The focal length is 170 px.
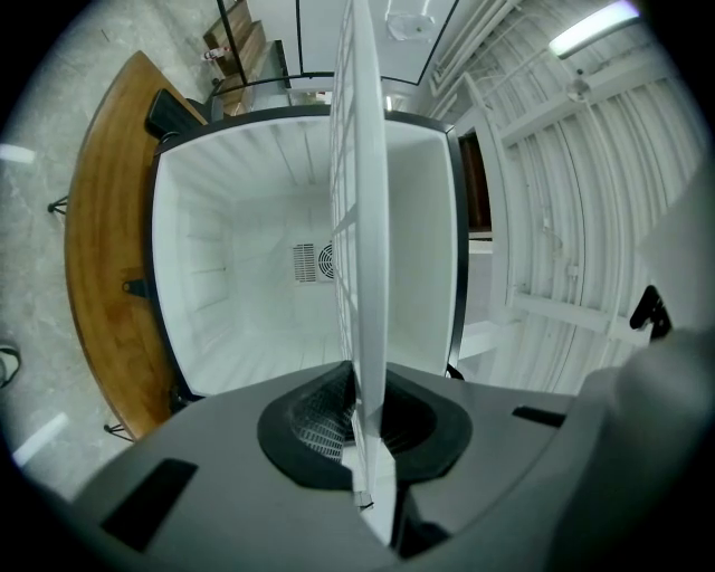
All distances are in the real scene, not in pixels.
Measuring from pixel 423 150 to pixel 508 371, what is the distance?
2443 mm

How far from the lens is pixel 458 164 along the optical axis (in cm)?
18.8

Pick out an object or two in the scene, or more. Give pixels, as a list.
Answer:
- shelf (363, 202)

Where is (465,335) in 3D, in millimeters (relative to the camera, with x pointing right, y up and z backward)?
(921, -475, -1311)

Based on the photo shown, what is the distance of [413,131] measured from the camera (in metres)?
0.183

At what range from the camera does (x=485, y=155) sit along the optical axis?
4.160 ft

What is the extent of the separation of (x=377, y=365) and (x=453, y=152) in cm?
27.8

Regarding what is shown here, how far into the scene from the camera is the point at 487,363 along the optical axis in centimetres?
154.9

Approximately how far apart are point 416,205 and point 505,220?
5.435 ft

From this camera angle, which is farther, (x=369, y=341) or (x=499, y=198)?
(x=499, y=198)

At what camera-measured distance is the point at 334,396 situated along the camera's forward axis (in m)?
0.077

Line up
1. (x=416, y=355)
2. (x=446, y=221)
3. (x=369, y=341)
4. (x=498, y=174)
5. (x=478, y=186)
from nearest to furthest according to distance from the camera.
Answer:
(x=369, y=341)
(x=446, y=221)
(x=416, y=355)
(x=498, y=174)
(x=478, y=186)

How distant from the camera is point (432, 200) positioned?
222mm

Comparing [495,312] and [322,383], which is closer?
[322,383]

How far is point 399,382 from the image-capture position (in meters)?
0.072

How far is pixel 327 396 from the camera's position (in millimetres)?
73

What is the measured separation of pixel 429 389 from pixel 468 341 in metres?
1.612

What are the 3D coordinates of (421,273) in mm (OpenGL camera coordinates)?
(102, 15, -273)
